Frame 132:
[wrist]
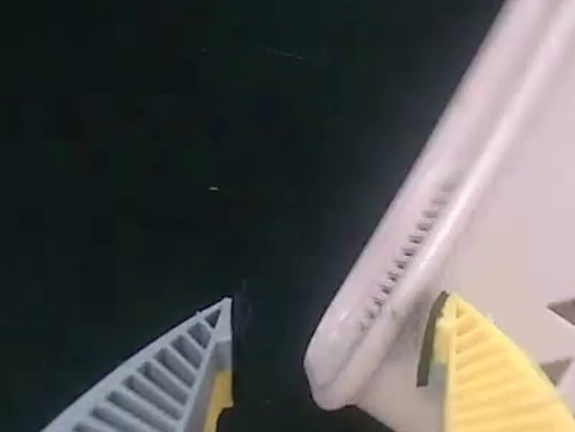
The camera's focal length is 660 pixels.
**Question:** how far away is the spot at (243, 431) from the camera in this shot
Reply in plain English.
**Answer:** It's about 18.0cm away.

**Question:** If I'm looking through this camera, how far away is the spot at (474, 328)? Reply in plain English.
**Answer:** It's roughly 12.3cm from the lens.

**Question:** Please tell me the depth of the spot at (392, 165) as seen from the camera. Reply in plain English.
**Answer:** Roughly 18.0cm from the viewpoint.

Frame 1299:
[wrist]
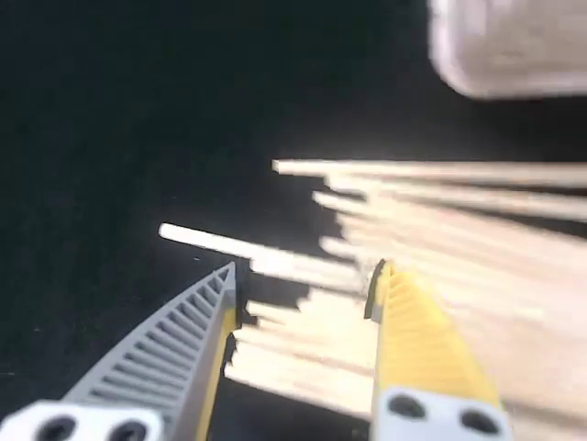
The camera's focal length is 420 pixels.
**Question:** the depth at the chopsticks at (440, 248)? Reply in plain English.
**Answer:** 17.5cm from the camera.

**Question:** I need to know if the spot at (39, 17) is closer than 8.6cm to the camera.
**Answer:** no

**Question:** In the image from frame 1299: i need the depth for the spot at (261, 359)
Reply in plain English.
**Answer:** It's roughly 17.4cm from the lens.

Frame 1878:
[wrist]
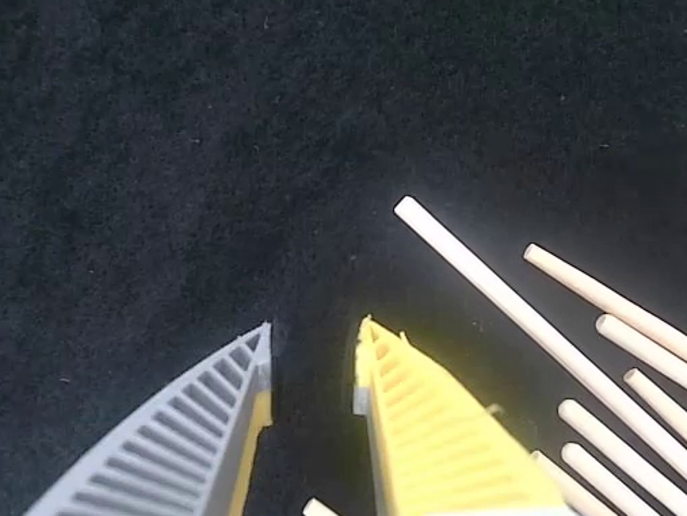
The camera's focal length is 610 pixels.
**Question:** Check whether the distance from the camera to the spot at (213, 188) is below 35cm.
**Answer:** yes

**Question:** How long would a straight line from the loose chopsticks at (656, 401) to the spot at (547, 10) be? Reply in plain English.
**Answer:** It comes to 11.2cm.

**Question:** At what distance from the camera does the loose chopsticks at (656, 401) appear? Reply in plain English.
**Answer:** Looks like 16.4cm.

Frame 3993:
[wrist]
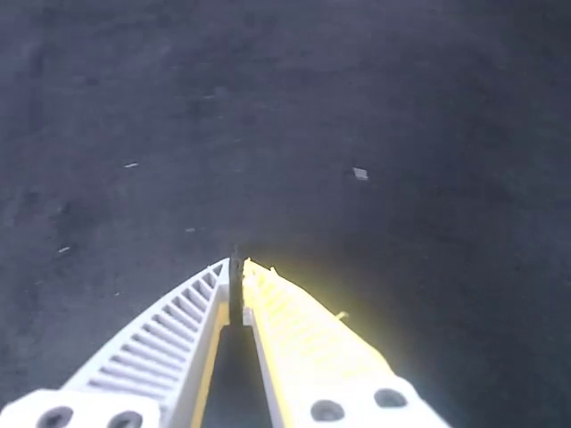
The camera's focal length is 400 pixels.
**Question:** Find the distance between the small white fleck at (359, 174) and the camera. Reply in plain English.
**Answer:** Close to 13.6cm.

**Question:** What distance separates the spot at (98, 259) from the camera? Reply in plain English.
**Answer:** Somewhere near 13.3cm.

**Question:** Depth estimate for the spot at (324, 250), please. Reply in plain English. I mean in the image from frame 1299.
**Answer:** It's roughly 17.6cm from the lens.

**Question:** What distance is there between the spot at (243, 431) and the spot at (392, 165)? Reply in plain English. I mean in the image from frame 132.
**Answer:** Around 8.3cm.

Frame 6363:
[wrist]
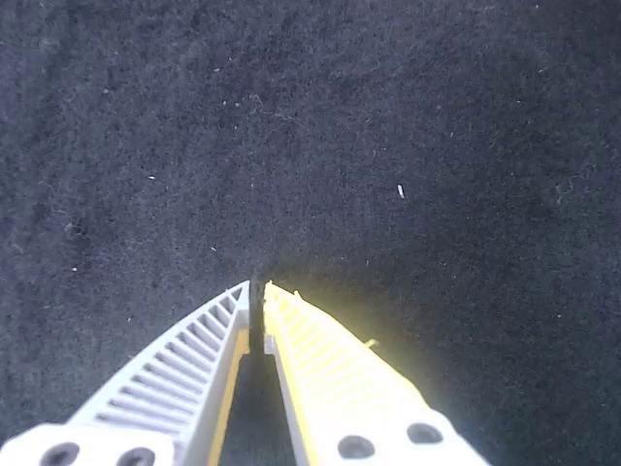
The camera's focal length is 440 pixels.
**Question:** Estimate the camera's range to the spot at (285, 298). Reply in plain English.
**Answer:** The camera is 11.8cm from the spot at (285, 298).

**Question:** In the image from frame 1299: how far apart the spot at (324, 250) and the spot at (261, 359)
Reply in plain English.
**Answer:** About 5.2cm, straight-line.

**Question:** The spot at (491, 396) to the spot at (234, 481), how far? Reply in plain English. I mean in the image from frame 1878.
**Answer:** It's about 8.2cm.

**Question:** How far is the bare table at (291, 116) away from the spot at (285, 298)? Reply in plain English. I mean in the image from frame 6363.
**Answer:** Around 5.9cm, point to point.

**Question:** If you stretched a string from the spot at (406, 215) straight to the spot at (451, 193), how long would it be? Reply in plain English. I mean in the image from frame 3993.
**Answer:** About 1.7cm, straight-line.

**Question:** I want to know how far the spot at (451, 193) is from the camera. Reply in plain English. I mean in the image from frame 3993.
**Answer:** Somewhere near 13.7cm.

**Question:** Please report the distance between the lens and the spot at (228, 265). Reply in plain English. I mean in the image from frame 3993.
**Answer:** It's roughly 12.3cm from the lens.

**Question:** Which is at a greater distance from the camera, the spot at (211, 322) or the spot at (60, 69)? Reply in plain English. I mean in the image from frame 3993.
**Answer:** The spot at (60, 69) is the more distant one.

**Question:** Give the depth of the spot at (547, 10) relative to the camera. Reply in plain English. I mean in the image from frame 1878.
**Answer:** It's 17.6cm away.

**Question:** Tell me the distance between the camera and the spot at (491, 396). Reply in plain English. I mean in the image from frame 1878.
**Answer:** Roughly 16.1cm.

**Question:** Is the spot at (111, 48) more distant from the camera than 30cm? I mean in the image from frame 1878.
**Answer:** no

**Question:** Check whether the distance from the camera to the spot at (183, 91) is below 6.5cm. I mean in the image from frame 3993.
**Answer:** no

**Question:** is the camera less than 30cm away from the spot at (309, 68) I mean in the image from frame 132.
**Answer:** yes

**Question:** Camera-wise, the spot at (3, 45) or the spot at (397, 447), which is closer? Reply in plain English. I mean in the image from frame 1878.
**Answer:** The spot at (397, 447).

